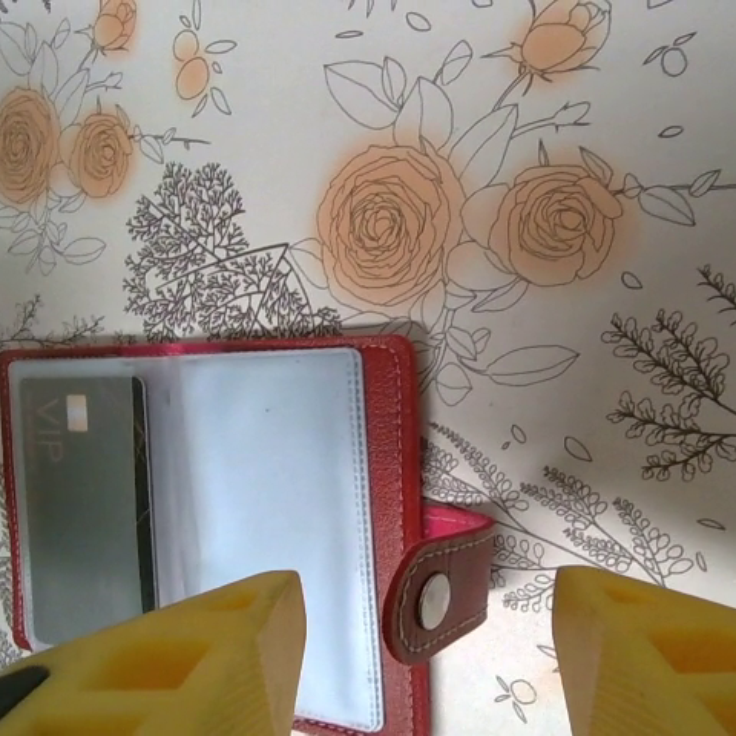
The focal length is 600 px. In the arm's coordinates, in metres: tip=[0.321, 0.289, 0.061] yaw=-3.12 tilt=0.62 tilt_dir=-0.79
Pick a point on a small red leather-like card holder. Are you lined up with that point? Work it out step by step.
Small red leather-like card holder: pixel (282, 463)
Going straight down, the gripper lands at: (516, 525)
Error right in the image ≈ -0.062 m
Error up in the image ≈ 0.010 m
Image right, in the arm's axes = (cos(yaw), sin(yaw)) = (cos(-3.12), sin(-3.12)) = (-1.000, -0.022)
Image up, in the arm's axes = (-sin(yaw), cos(yaw)) = (0.022, -1.000)
Move = error right × image right + error up × image up = -0.062 × (-1.000, -0.022) + 0.010 × (0.022, -1.000) = (0.062, -0.009) m
New position = tip + move = (0.321, 0.289) + (0.062, -0.009) = (0.383, 0.280) m
Length of the move = √(0.062² + (-0.009)²) = 0.063 m
Lined up (within 0.02 m)? 0.063 ≥ 0.02, so no
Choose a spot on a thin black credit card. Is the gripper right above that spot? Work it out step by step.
Thin black credit card: pixel (85, 428)
Going straight down, the gripper lands at: (516, 525)
Error right in the image ≈ -0.132 m
Error up in the image ≈ 0.019 m
Image right, in the arm's axes = (cos(yaw), sin(yaw)) = (cos(-3.12), sin(-3.12)) = (-1.000, -0.022)
Image up, in the arm's axes = (-sin(yaw), cos(yaw)) = (0.022, -1.000)
Move = error right × image right + error up × image up = -0.132 × (-1.000, -0.022) + 0.019 × (0.022, -1.000) = (0.132, -0.016) m
New position = tip + move = (0.321, 0.289) + (0.132, -0.016) = (0.453, 0.273) m
Length of the move = √(0.132² + (-0.016)²) = 0.133 m
Lined up (within 0.02 m)? 0.133 ≥ 0.02, so no
